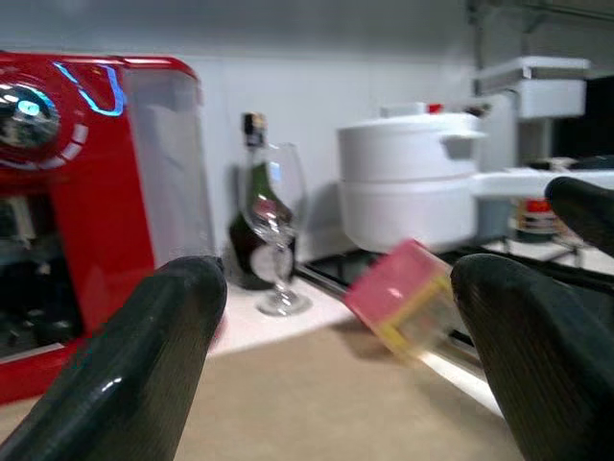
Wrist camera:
[request] Find out if the surface at 32,188 is farther than 200mm from the camera
True or false?
[reply] true
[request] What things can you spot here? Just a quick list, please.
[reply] Red appliance, dark bottle, stemmed glass, white pot, pink and yellow box, stove, gripper fingers
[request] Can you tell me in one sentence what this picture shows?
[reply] A gripper's dark fingers reach over a kitchen counter where household items stand in front of a pale wall.
[request] Roughly how far is the surface at 40,72 from the dark bottle near 244,246 in the actual scene? Give it in millimeters.
[reply] 292
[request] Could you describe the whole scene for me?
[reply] This is a slightly blurry view of a kitchen, with a glossy red machine on the left and a bottle behind a clear stemmed glass near the middle. To the right, a white lidded pot with a long handle sits on a stove, and a pink and yellow box is tilted in front of it. Black gripper fingers frame the lower part of the view above a brownish surface.
[request] What depth does the camera see the dark bottle near 244,246 at? Give it in millimeters.
[reply] 516
[request] The surface at 477,135 and the surface at 37,223: distance? Give it in millimeters.
[reply] 481
